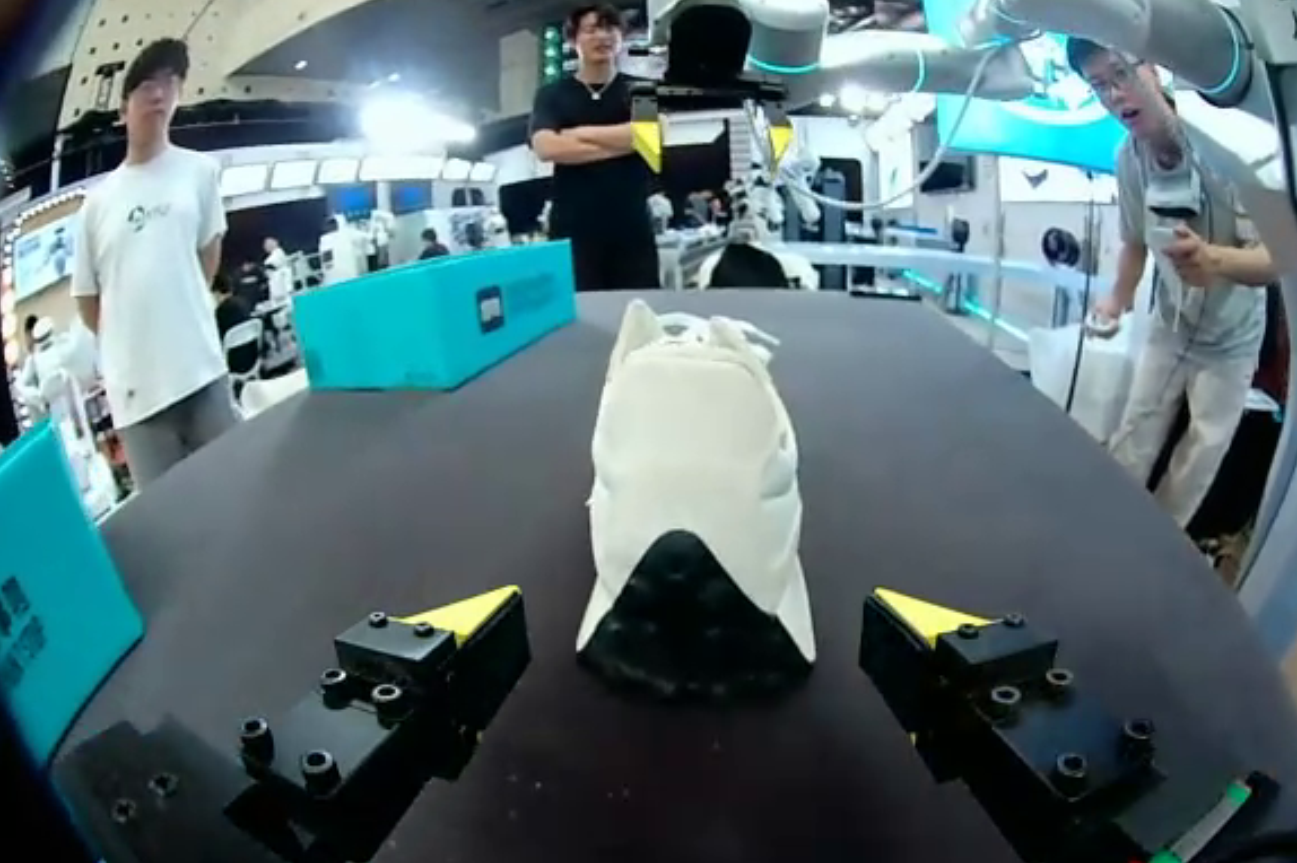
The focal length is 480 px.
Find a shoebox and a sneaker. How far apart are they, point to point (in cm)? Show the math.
Shoebox: at (428, 324), depth: about 45.1 cm
Sneaker: at (699, 617), depth: about 13.4 cm
Offset across the image: about 33.3 cm
Depth offset = 45.1 - 13.4 = 31.7 cm
Total distance = sqrt(offset across the image^2 + depth offset^2) = sqrt(33.3^2 + 31.7^2) = 46.0 cm
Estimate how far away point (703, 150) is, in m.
4.275
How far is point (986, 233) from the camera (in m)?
3.649
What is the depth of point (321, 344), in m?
0.489
